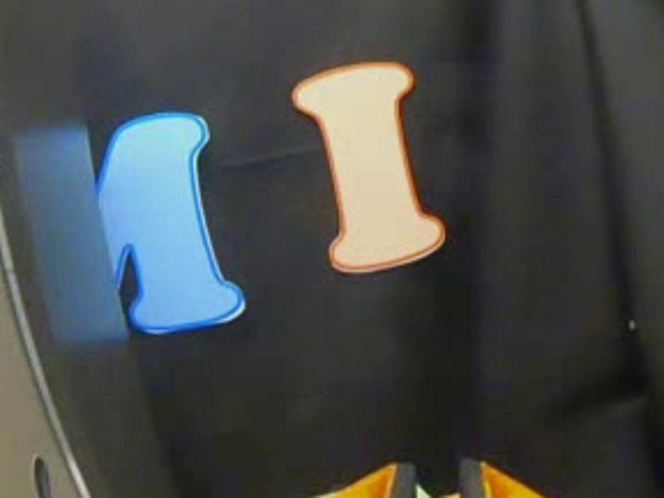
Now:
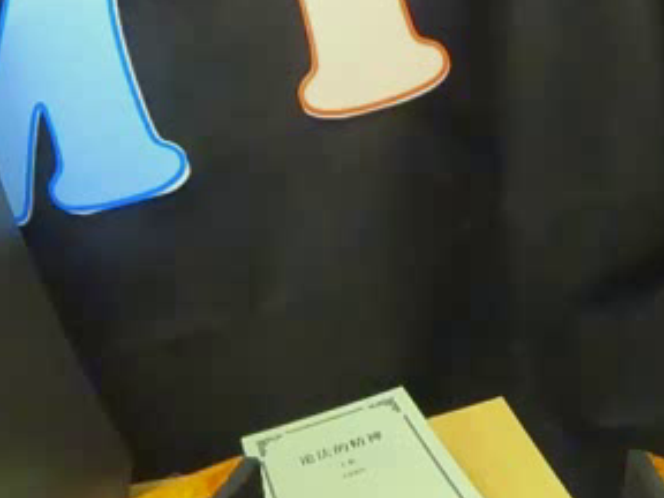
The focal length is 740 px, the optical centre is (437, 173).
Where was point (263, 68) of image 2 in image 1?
[303, 230]
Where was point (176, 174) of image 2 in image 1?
[233, 307]
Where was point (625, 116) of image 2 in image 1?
[579, 275]
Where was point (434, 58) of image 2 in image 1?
[433, 229]
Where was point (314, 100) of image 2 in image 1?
[341, 258]
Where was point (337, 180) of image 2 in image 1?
[354, 321]
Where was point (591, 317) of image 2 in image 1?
[548, 436]
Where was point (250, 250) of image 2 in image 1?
[278, 374]
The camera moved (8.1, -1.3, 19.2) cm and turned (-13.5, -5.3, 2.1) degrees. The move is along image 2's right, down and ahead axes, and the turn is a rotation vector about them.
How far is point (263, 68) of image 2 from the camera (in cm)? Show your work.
Same point in image 1: (303, 230)
Lens distortion: too large to triangulate
Depth ≈ 67.7 cm
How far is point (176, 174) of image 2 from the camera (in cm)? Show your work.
Same point in image 1: (233, 307)
Lens distortion: too large to triangulate
Depth ≈ 66.5 cm
